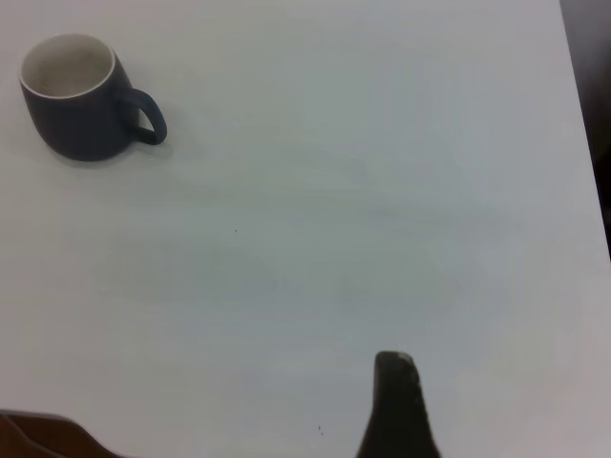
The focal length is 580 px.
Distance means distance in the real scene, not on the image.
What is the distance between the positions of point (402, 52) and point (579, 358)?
0.357 m

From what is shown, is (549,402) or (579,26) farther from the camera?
(579,26)

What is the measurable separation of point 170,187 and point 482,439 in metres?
0.344

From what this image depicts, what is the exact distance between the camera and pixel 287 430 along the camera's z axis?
0.446 meters

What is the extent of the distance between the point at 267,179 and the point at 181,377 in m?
0.199

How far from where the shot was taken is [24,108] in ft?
1.916

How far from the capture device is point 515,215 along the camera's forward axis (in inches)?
21.37

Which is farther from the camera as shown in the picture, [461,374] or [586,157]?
[586,157]

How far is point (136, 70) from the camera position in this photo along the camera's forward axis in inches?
24.11

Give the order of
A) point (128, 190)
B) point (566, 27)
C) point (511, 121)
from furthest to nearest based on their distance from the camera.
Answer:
1. point (566, 27)
2. point (511, 121)
3. point (128, 190)

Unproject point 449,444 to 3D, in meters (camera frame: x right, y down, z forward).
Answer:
(0.113, 0.160, 0.445)

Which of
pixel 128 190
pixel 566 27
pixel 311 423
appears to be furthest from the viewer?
pixel 566 27

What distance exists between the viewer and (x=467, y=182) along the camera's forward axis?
55.8 cm

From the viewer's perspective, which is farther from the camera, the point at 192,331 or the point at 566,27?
the point at 566,27

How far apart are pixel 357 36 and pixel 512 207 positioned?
0.256 metres

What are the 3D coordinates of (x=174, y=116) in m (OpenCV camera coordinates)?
(-0.127, -0.118, 0.585)

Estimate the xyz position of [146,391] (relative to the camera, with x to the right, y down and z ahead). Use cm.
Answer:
(-12.0, 12.4, 45.7)

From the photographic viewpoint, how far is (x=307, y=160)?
0.565m

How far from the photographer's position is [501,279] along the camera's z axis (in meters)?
0.511

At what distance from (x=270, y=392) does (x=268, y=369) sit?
0.018m

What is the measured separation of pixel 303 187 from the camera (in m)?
0.551

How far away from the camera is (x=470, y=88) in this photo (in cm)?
61.4

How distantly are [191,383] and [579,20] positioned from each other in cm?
77.9
